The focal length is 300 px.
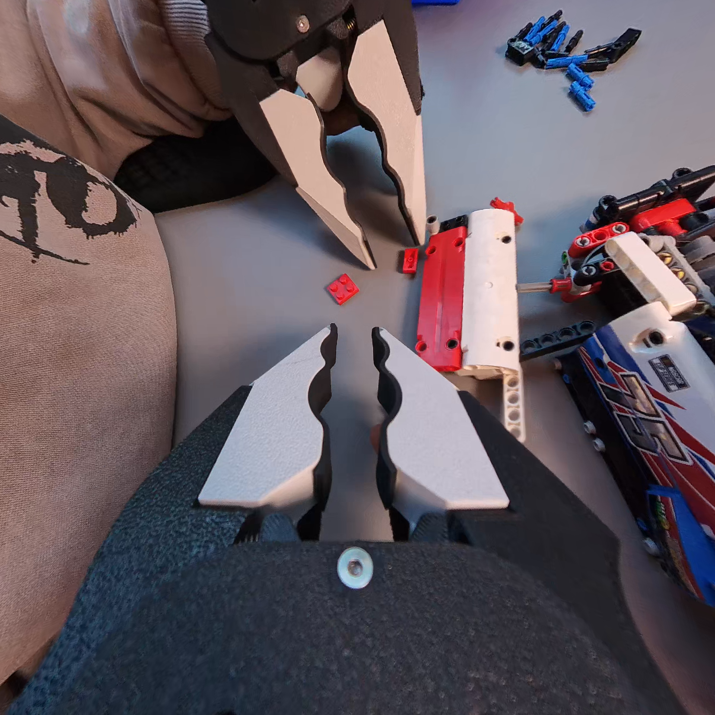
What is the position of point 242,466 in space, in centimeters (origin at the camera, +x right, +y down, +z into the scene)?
(-2.7, 2.5, 7.0)

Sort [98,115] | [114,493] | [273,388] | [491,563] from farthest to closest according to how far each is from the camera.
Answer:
[98,115]
[114,493]
[273,388]
[491,563]

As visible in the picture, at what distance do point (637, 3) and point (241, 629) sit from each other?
1.295ft

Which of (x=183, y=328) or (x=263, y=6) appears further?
(x=183, y=328)

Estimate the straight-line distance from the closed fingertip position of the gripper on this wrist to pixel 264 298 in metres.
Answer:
0.10

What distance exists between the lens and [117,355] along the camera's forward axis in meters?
0.18

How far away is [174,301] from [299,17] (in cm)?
18.9

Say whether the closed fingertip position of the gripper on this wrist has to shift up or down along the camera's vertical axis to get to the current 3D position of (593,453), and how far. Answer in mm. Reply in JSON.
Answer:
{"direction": "down", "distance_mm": 58}

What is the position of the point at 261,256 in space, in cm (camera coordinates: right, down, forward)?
(-7.3, -7.7, 22.8)

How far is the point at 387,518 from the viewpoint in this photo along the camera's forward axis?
5.96 inches

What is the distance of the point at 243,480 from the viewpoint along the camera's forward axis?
67 millimetres

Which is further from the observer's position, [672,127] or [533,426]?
[672,127]

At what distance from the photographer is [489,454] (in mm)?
73

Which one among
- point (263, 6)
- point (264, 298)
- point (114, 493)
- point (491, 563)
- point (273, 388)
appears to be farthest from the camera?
point (264, 298)

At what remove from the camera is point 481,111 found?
8.54 inches

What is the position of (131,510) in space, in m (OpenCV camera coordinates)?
(-0.046, 0.031, 0.061)

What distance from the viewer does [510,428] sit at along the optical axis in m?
0.14

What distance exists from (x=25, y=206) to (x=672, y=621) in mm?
368

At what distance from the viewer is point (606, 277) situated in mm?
139

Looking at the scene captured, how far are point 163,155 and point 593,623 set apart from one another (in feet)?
1.22

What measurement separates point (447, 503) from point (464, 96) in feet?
0.94

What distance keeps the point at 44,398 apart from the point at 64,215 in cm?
11.9

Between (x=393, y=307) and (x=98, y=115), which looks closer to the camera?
(x=393, y=307)

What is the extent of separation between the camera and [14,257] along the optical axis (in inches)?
6.28

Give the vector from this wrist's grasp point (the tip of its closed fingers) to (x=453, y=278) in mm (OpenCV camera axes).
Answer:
(53, -29, 12)

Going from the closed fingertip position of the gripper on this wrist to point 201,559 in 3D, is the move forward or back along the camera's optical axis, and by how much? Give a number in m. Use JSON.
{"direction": "back", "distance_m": 0.099}

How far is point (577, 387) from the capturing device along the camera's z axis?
0.14m
